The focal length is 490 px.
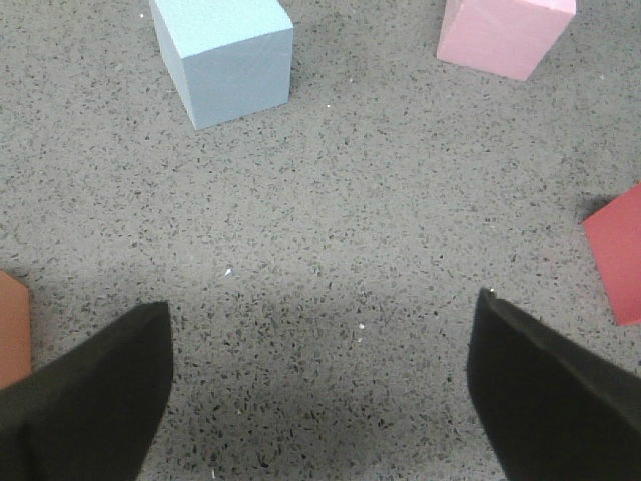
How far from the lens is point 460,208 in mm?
288

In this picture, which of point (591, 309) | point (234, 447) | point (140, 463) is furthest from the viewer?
point (591, 309)

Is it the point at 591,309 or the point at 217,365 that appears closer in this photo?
the point at 217,365

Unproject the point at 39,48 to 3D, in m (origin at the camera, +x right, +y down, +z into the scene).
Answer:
(-0.171, -0.103, 0.300)

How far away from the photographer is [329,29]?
0.334 m

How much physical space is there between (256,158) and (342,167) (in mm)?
50

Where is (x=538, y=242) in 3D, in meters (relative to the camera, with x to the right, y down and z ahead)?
(0.125, 0.014, 0.284)

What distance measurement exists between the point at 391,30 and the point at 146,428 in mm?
309

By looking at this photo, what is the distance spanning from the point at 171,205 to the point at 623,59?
32.7cm

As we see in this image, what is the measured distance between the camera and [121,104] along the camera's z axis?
29.1 cm

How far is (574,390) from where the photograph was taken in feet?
0.246

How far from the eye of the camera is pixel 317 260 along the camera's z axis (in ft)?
0.869

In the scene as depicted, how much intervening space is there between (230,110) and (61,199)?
10.3 cm

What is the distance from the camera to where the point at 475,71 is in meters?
0.333

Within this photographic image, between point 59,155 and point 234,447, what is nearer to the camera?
point 234,447

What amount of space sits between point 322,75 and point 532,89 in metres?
0.142

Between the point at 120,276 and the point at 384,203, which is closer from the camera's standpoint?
the point at 120,276

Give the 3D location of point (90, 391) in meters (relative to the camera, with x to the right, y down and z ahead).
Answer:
(-0.036, 0.027, 0.077)

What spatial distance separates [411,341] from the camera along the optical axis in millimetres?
252

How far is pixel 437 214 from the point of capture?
28.4 cm

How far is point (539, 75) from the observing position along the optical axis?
33.8 cm

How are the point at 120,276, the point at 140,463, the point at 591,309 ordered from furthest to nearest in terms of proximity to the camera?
the point at 591,309 > the point at 120,276 > the point at 140,463

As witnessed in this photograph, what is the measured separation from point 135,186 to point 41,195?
0.047 metres
